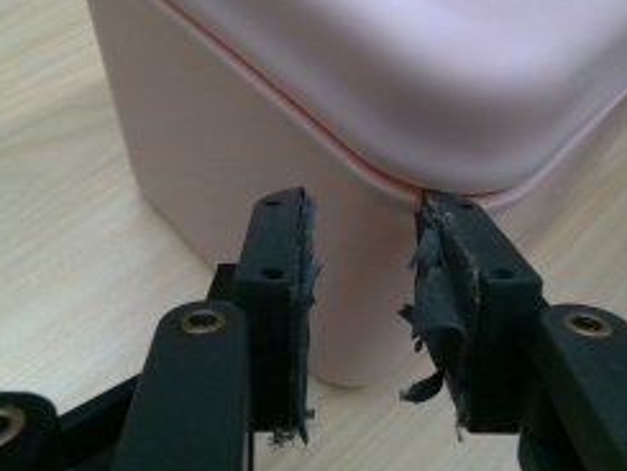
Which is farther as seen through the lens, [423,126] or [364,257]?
[364,257]

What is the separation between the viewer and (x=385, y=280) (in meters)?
0.139

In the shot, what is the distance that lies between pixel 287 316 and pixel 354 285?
0.072 meters

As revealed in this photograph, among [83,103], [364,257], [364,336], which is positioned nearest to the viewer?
[364,257]

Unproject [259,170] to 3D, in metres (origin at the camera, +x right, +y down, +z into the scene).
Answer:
(-0.014, -0.018, 0.149)

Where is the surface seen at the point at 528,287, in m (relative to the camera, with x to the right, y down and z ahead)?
(0.029, 0.007, 0.075)

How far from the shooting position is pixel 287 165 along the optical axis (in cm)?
12.9

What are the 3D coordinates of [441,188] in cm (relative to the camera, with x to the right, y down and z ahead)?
(2.2, -0.8, 9.6)

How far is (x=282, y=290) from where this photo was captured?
7.7 cm

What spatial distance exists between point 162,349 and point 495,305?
0.143ft

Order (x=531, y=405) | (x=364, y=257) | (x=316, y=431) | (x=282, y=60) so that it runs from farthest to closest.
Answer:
1. (x=316, y=431)
2. (x=364, y=257)
3. (x=282, y=60)
4. (x=531, y=405)

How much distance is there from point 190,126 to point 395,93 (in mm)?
86

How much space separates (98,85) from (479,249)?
0.863 ft

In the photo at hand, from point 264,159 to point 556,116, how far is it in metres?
0.068

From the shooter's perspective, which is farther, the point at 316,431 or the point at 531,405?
the point at 316,431

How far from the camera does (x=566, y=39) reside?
106mm

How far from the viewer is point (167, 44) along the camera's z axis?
0.488 ft

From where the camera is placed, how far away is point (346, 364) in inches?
7.59

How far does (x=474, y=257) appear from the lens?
8.0cm

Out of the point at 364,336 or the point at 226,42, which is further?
the point at 364,336

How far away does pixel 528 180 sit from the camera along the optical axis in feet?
0.329

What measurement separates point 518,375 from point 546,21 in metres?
0.071

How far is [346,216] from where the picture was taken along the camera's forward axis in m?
0.118
